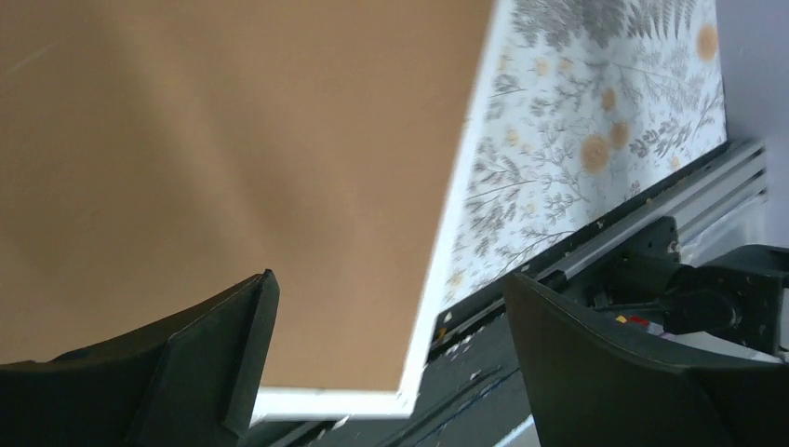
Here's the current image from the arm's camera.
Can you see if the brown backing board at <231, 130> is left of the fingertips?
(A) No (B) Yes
(B)
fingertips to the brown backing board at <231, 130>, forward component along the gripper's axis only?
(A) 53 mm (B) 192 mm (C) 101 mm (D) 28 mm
(C)
